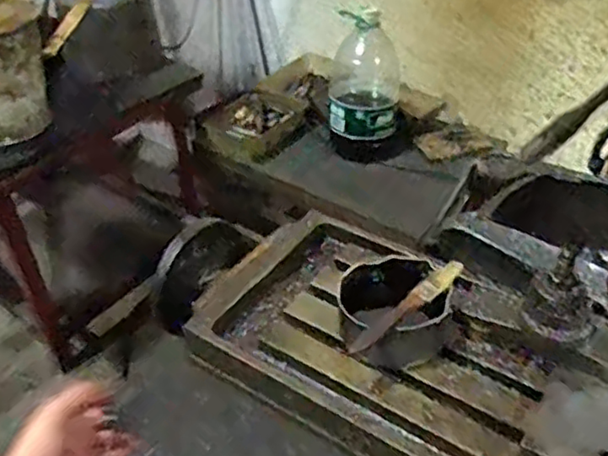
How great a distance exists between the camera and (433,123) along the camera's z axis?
170.0 centimetres

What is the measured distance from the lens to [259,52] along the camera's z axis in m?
2.234

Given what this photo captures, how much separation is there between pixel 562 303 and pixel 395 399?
172mm

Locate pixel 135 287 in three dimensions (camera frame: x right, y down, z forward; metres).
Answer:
(-0.478, 0.167, 1.825)

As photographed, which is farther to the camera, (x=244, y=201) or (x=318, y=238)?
(x=244, y=201)

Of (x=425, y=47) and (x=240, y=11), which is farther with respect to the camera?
(x=240, y=11)

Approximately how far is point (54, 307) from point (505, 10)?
1479 mm

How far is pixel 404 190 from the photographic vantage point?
159.7cm

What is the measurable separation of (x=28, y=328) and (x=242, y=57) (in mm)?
1135

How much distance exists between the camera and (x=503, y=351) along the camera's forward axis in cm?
63.7

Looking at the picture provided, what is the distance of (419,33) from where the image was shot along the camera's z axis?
185.1 centimetres

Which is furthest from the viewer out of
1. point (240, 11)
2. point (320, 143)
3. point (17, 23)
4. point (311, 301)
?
point (240, 11)

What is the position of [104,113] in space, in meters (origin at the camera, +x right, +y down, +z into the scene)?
(-0.541, -0.312, 1.751)

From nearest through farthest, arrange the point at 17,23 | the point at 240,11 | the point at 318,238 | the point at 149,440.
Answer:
1. the point at 318,238
2. the point at 17,23
3. the point at 149,440
4. the point at 240,11

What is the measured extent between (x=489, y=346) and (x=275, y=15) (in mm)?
1731

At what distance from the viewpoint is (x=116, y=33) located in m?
1.583

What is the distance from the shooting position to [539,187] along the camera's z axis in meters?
0.822

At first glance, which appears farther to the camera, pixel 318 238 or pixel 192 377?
pixel 192 377

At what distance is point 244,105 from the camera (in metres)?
1.796

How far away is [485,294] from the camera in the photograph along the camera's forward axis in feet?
2.129

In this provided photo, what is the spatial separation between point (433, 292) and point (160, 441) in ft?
3.525

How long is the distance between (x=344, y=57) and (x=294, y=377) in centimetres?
108.8

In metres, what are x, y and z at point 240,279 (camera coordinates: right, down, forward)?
(-0.072, 0.059, 0.734)
